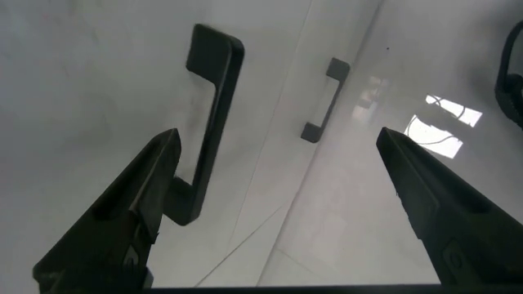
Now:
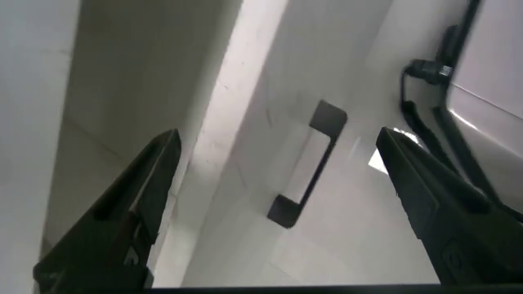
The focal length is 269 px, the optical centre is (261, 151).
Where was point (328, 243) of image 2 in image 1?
[378, 256]
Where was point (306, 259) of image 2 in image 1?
[350, 272]
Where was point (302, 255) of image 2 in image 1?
[346, 267]
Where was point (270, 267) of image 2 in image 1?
[307, 278]
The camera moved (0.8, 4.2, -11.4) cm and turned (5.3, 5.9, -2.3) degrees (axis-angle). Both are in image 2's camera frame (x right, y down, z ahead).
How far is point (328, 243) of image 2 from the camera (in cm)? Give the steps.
Match in image 1: (378, 256)
Lens distortion: small
With the camera's turn undone = (378, 256) rotated by (-5.3, -5.9, 2.3) degrees = (346, 285)
Parallax in y = 285 − 243 = 42 px
Pixels from centre = 285 − 151 = 134 px
Depth = (focal length × move down − pixels from centre × move ahead) ÷ parallax = (269 × 4.2 − 134 × (-11.4)) ÷ 42 = (1129.8 − (-1527.6)) ÷ 42 = 2657.4 ÷ 42 = 63.3 cm
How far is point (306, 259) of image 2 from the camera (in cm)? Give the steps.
Match in image 1: (350, 272)
Lens distortion: small
With the camera's turn undone = (350, 272) rotated by (-5.3, -5.9, 2.3) degrees = (318, 302)
Parallax in y = 302 − 259 = 43 px
Pixels from centre = 302 − 151 = 151 px
Depth = (focal length × move down − pixels from centre × move ahead) ÷ parallax = (269 × 4.2 − 151 × (-11.4)) ÷ 43 = (1129.8 − (-1721.4)) ÷ 43 = 2851.2 ÷ 43 = 66.3 cm
